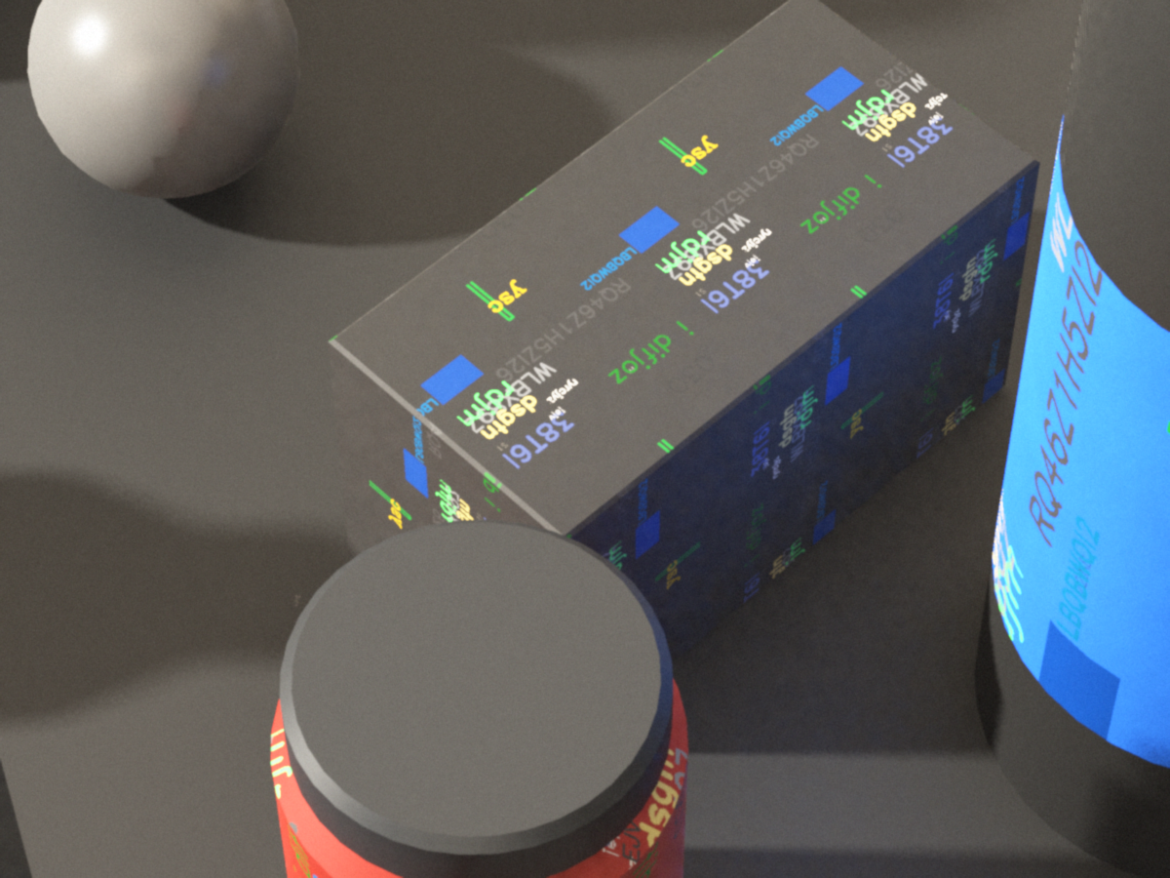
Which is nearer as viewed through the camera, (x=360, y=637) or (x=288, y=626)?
(x=360, y=637)

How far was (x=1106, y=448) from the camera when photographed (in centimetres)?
57.1

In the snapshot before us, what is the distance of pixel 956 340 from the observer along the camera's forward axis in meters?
0.691

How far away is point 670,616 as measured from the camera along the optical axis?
2.201ft

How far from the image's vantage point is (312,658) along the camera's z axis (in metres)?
0.553

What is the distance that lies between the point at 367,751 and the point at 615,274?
0.139 metres

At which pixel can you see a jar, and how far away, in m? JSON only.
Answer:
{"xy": [480, 715], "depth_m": 0.547}

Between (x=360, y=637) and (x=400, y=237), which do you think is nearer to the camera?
(x=360, y=637)

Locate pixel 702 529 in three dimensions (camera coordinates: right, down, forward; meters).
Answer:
(0.022, 0.017, 0.657)

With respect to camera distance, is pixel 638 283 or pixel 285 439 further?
pixel 285 439

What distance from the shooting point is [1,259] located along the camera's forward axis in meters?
0.746

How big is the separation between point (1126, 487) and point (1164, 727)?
0.062 meters

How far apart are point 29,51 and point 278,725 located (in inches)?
8.60

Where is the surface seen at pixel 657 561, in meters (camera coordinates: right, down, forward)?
(0.013, 0.023, 0.651)

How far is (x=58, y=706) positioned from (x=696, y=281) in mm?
150

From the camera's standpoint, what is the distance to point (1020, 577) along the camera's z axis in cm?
62.7

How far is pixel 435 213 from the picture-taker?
2.470ft

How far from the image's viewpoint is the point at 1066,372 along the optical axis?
57.3 centimetres
